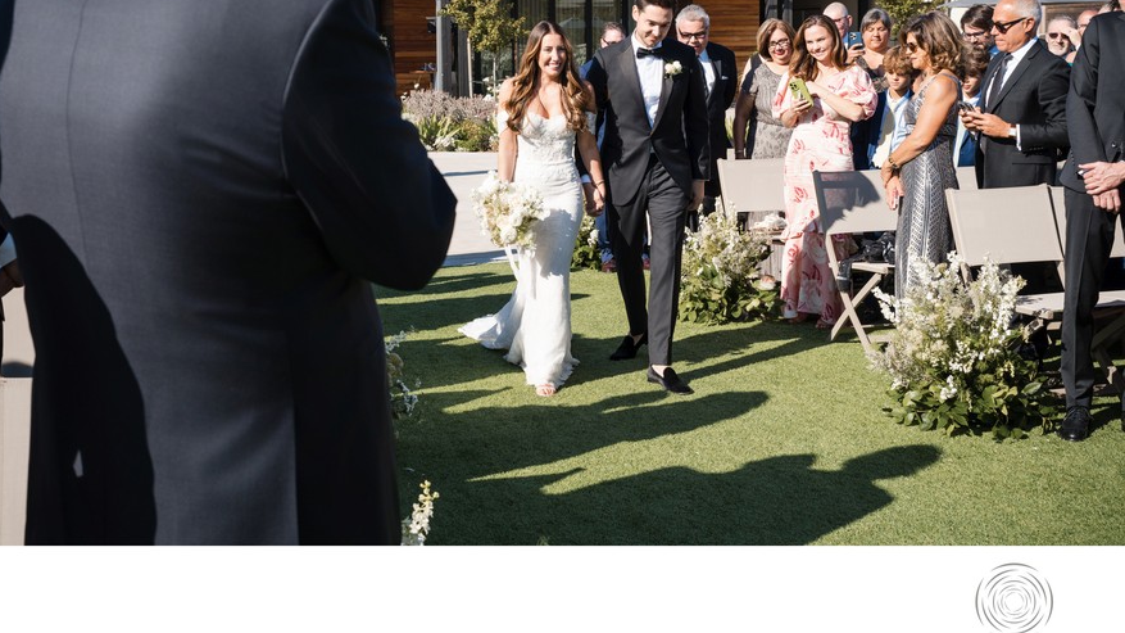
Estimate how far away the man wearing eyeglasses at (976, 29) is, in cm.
803.9
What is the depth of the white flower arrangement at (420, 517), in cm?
297.9
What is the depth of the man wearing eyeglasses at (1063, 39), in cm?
852.3
